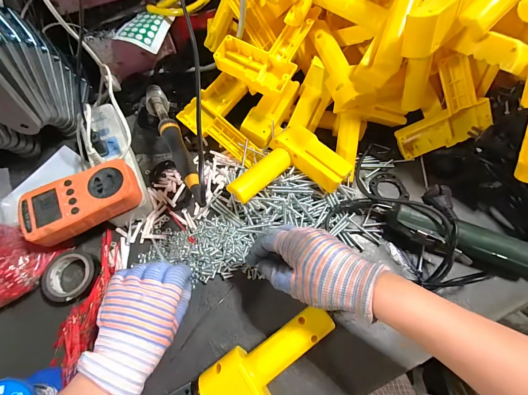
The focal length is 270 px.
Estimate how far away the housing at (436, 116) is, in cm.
37.0
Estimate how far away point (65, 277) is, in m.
0.32
